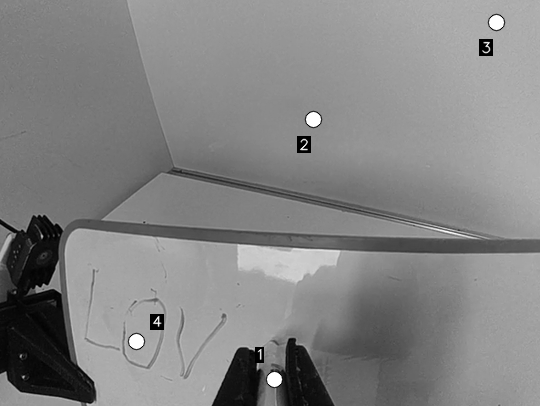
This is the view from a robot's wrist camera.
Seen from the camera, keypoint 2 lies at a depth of 51.9 centimetres.
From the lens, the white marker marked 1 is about 7.3 centimetres away.
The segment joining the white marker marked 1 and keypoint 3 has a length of 44.4 centimetres.
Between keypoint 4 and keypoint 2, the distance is 44.9 centimetres.
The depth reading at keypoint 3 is 27.8 centimetres.
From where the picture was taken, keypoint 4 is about 15.8 centimetres away.
